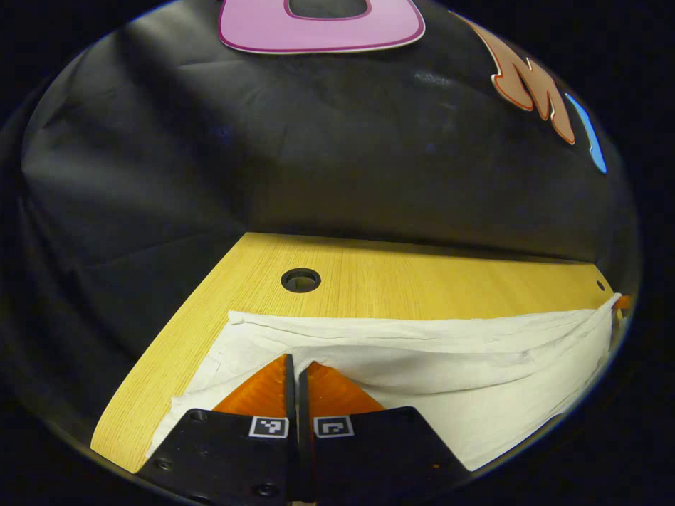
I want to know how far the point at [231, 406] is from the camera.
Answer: 7.2 cm
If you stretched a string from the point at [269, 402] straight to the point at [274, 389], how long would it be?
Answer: 1.2 cm
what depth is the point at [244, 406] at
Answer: 7.4 cm
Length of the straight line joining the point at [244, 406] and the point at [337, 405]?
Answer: 4.3 cm
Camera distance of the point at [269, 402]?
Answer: 8.1 cm
